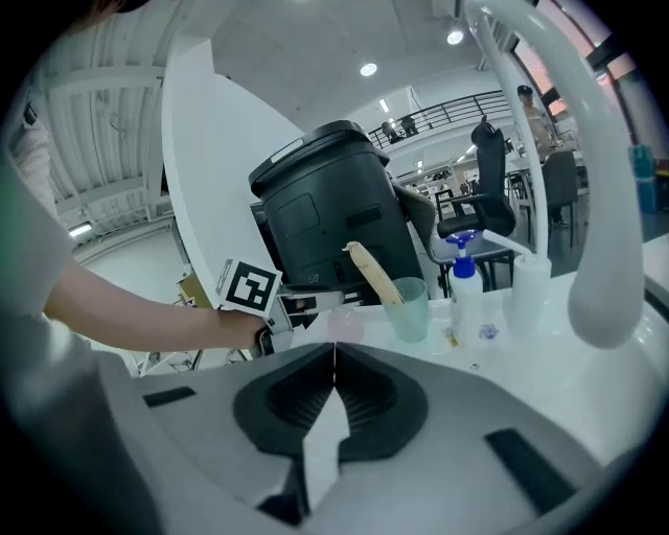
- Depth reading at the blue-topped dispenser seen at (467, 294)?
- 0.168 m
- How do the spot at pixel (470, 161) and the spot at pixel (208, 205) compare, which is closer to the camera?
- the spot at pixel (208, 205)
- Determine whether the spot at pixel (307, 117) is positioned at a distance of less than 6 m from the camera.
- yes
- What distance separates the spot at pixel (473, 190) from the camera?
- 3.463 m
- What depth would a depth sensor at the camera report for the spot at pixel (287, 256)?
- 0.637 m
